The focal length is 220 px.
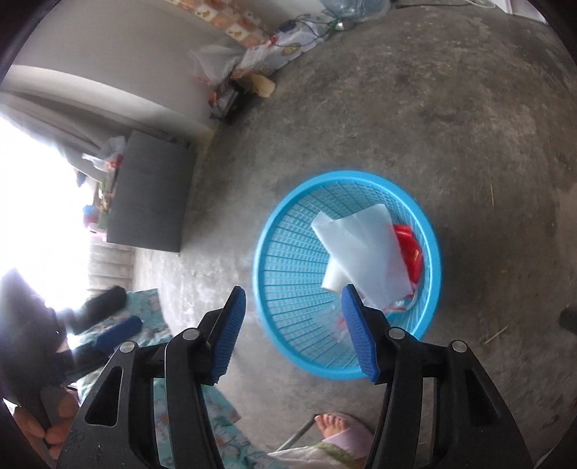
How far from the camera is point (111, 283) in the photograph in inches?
66.96

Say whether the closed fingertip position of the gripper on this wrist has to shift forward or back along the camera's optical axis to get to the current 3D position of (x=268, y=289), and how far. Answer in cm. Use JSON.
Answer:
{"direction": "forward", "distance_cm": 18.3}

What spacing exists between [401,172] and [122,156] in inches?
49.46

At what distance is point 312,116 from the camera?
607mm

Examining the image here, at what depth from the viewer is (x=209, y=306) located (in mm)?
805

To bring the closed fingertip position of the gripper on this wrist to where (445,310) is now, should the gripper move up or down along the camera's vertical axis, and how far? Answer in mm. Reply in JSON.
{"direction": "down", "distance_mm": 99}

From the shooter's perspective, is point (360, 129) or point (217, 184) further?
point (217, 184)

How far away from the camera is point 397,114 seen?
1.414ft

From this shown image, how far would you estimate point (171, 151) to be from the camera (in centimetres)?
98.2

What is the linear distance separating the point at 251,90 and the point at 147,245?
0.872m

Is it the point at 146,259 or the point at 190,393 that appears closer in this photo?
the point at 190,393

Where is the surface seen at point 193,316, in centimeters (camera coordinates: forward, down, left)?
(89.0, 36.3, 46.2)

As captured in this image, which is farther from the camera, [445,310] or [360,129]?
[360,129]

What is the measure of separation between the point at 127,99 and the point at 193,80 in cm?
37.1

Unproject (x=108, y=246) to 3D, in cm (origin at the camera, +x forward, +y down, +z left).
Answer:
(168.2, 9.6, 191.7)

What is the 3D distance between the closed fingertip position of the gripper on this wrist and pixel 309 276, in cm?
22.9

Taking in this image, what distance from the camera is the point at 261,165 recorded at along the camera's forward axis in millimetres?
723

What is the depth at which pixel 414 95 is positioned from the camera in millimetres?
402

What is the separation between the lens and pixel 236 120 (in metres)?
0.922

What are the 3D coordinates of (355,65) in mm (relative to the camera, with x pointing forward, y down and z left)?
(526, -544, -191)

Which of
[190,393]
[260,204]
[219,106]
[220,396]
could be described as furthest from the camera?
[219,106]

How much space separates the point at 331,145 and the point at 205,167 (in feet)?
2.441

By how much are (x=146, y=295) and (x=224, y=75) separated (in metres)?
1.062

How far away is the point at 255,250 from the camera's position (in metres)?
0.672

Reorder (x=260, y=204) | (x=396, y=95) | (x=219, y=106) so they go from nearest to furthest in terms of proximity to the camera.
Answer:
(x=396, y=95) → (x=260, y=204) → (x=219, y=106)

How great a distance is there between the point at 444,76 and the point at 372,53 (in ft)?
0.866

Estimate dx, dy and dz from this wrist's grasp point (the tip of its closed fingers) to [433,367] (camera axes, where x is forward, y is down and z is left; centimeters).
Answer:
(-7.0, 1.1, -5.0)
